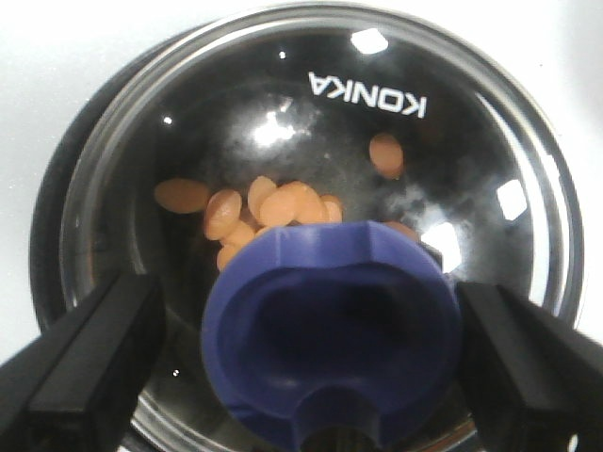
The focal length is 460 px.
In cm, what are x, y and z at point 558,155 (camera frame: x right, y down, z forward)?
(7.7, -1.5, 14.0)

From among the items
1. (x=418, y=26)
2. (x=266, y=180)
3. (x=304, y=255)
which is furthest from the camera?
(x=266, y=180)

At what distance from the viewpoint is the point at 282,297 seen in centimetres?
7.8

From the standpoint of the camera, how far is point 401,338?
0.269 feet

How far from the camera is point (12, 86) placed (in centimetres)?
22.2

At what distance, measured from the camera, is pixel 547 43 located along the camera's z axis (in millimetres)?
251

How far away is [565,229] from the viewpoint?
147 millimetres

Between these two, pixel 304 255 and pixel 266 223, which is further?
pixel 266 223

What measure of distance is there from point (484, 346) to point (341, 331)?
0.024 metres

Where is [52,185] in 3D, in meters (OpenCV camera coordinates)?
(-0.080, -0.006, 0.150)

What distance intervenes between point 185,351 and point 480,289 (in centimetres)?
12.7

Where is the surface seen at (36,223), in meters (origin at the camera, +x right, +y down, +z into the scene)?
(-0.086, 0.006, 0.151)

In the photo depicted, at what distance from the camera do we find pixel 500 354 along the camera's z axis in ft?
0.232

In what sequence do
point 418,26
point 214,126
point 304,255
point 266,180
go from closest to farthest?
point 304,255, point 418,26, point 214,126, point 266,180

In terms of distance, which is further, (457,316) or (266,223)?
(266,223)

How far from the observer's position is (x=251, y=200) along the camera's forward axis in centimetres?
23.7

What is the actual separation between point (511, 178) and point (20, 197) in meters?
0.223

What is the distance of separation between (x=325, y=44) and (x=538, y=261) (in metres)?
0.102

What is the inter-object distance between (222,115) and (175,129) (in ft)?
0.073

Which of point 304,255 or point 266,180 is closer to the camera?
point 304,255

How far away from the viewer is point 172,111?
0.627ft

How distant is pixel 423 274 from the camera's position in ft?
0.240

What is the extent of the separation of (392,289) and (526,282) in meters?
0.112
